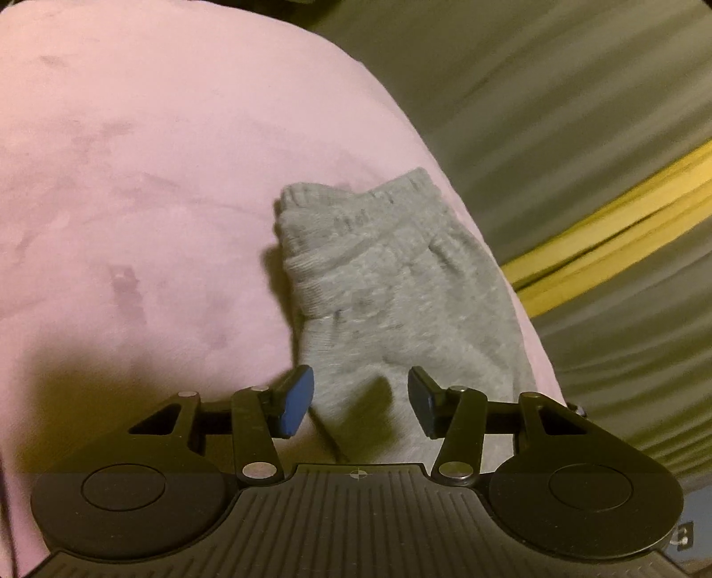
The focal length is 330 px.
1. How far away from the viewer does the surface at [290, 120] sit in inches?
9.6
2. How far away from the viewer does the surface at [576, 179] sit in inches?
33.9
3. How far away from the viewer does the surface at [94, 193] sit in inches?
4.5
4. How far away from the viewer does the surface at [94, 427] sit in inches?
3.3
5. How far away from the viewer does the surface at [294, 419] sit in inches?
4.0
